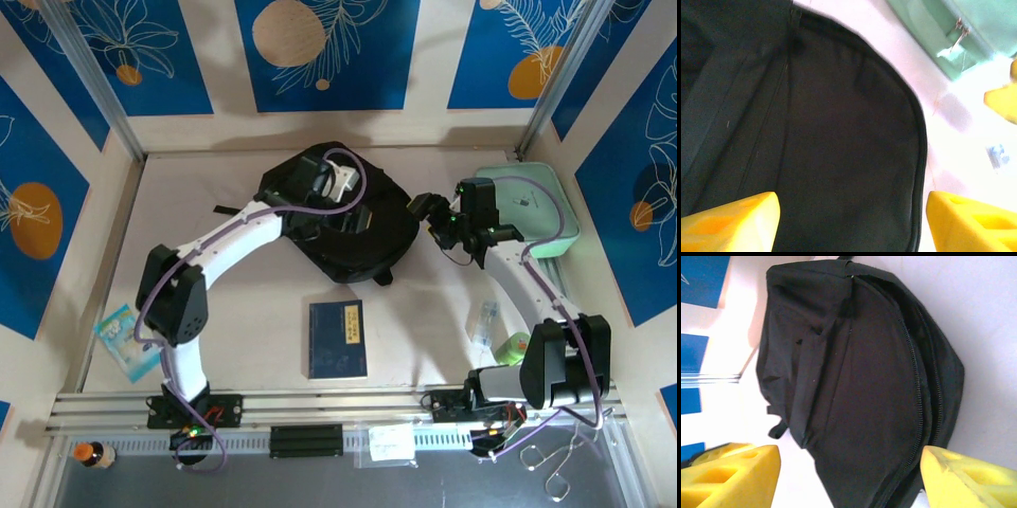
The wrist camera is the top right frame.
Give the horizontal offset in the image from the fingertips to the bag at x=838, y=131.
left: 14 mm

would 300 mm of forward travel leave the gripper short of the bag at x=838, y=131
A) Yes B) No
B

